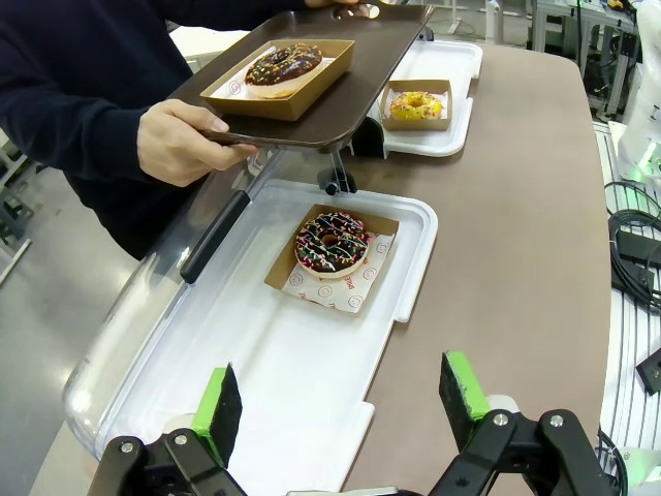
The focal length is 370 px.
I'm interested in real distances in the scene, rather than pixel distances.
est. distance point (628, 361) to point (329, 333): 19.5 inches
point (43, 302) camera distance: 73.9 inches
point (628, 361)/point (223, 155) farther from lens: Point (628, 361)
point (359, 111) depth estimate: 13.7 inches
